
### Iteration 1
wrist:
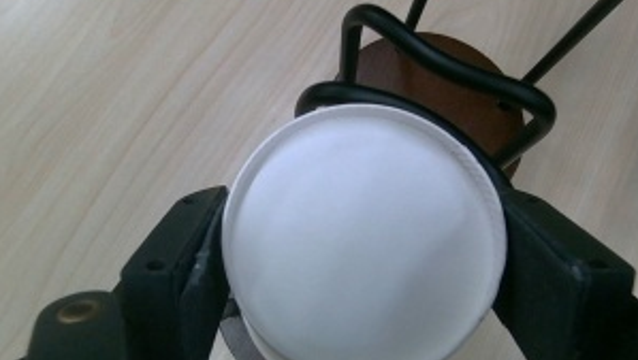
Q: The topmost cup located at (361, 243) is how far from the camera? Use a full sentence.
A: The camera's distance to the topmost cup located at (361, 243) comes out to 0.083 m.
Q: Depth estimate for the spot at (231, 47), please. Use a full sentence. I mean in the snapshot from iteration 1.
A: The estimated depth of the spot at (231, 47) from the camera is 0.267 m.

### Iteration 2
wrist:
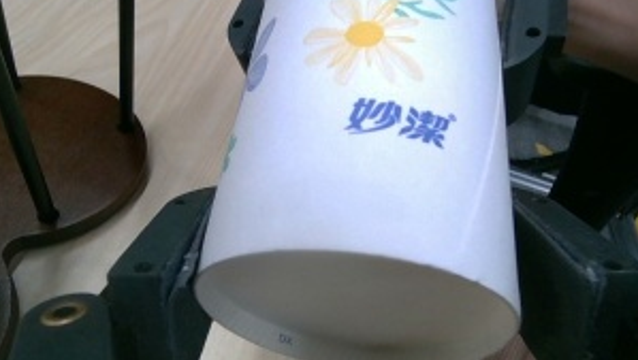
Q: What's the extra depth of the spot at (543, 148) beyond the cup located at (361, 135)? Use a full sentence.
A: Along the optical axis, the spot at (543, 148) is offset behind the cup located at (361, 135) by 1.487 m.
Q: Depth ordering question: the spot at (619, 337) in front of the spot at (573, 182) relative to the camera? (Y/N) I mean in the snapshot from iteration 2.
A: Y.
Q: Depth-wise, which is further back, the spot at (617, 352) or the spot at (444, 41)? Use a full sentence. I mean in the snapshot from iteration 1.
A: Measured from the camera, the farther of the spot at (617, 352) and the spot at (444, 41) is the spot at (444, 41).
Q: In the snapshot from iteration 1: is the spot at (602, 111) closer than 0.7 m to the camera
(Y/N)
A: Y.
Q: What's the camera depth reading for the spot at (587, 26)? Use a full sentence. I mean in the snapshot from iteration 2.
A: The spot at (587, 26) has a depth from the camera of 0.262 m.
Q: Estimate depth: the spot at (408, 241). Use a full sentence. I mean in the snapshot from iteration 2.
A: From the lens, the spot at (408, 241) is about 0.055 m away.
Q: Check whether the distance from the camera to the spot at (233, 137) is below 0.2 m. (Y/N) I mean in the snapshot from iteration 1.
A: N.
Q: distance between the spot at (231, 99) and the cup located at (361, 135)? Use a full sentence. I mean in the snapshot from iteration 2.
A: A string stretched from the spot at (231, 99) to the cup located at (361, 135) would measure 0.248 m.
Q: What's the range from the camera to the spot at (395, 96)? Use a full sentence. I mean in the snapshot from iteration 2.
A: The range from the camera to the spot at (395, 96) is 0.063 m.
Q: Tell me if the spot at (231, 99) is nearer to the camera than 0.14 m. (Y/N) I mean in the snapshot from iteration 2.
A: N.
